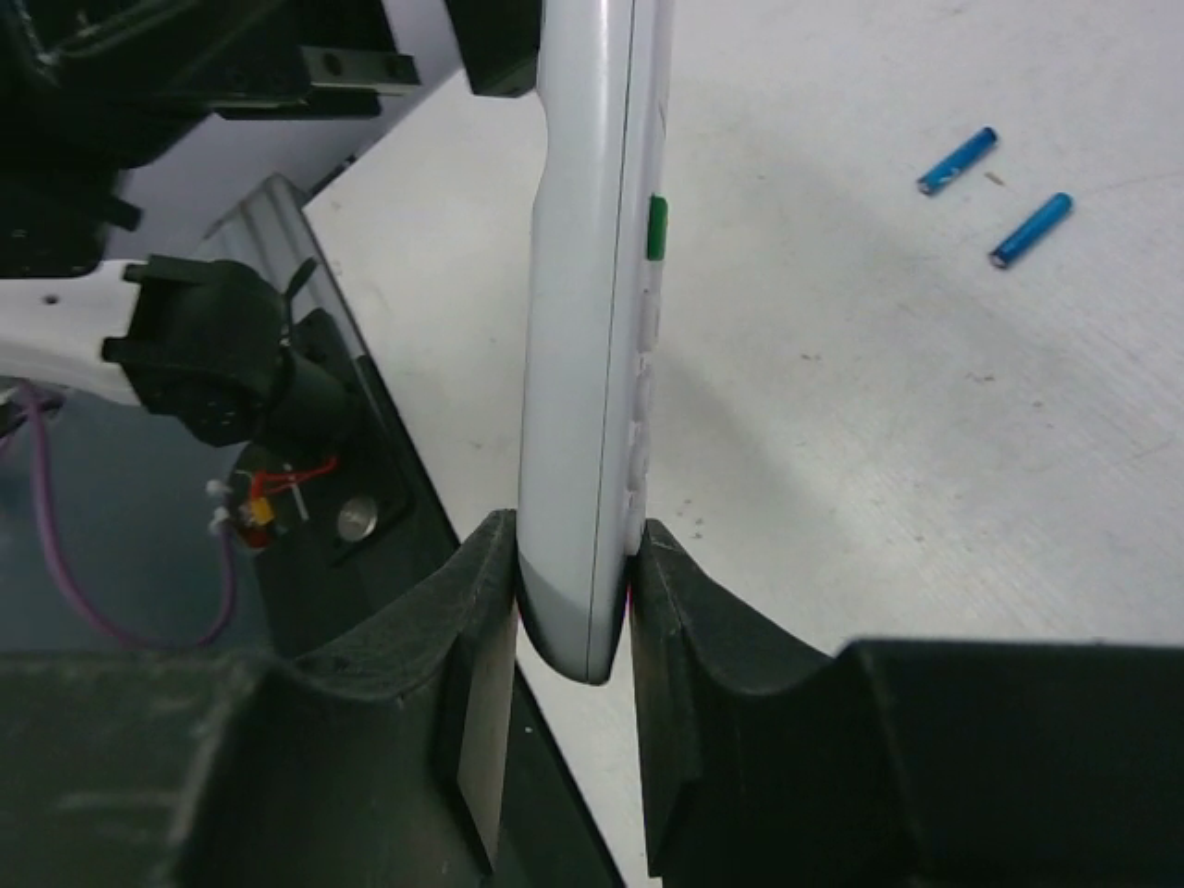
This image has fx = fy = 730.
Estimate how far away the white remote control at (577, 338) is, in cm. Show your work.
Actual span ≈ 1.9 cm
Edge pixels: (530, 336), (654, 342)
Span in pixels = √((654 - 530)² + (342 - 336)²) = 124 px
Depth = focal length · actual span / span in pixels = 730 · 1.9 / 124 = 11.2 cm
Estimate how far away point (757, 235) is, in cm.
41.8
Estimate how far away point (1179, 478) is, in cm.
29.0
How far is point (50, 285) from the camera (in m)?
0.36
